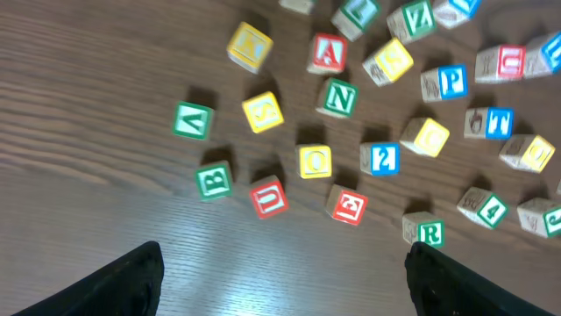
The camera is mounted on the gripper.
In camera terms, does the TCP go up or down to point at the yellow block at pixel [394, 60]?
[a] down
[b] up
b
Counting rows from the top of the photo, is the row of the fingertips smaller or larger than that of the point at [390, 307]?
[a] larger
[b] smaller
b
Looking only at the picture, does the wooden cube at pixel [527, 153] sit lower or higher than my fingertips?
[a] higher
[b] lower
a
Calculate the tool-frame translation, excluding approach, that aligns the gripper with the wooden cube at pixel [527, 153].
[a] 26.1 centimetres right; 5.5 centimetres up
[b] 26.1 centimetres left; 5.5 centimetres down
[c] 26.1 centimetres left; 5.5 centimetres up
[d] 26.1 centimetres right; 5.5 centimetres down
d
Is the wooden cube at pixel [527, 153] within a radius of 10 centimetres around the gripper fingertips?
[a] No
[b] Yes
a
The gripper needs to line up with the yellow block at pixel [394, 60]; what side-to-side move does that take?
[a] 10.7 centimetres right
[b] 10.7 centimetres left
a
